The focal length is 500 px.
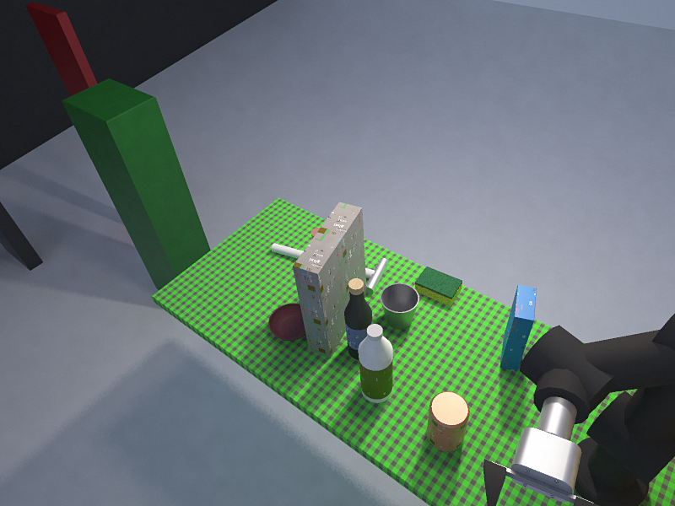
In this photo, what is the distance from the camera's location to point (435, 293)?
1230 millimetres

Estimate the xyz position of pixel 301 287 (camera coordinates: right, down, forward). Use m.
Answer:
(-0.072, 0.069, 1.002)

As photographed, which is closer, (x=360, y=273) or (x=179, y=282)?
(x=360, y=273)

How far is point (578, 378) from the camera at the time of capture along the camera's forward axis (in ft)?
2.333

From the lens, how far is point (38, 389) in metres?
2.181

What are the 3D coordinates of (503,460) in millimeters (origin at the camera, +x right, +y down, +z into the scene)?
(320, 400, 959)

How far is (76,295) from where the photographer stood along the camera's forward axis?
2.564 meters

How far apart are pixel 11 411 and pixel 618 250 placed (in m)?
2.914

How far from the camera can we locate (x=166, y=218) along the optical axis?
6.699 feet

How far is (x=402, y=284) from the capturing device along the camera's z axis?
1189 millimetres

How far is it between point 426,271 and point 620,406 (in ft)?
1.850

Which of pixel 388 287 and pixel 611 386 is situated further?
pixel 388 287

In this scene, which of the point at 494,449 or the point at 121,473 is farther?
the point at 121,473

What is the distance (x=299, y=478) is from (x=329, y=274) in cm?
114.4

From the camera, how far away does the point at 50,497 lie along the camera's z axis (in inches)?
72.57

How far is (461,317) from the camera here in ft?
3.953

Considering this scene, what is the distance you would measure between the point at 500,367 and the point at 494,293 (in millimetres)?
1331
